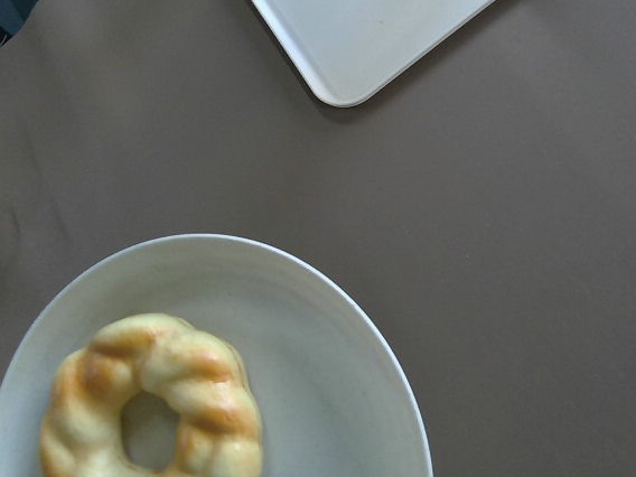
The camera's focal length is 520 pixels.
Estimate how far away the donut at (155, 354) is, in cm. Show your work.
True span ~ 8.9 cm
Opposite edges: (50, 400), (254, 400)
Apparent span = 254 - 50 = 204 px
Depth = focal length * true span / apparent span = 520 * 8.9 / 204 = 22.7 cm
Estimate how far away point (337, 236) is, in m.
0.402
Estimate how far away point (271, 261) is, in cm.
22.7
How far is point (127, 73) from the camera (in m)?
0.502
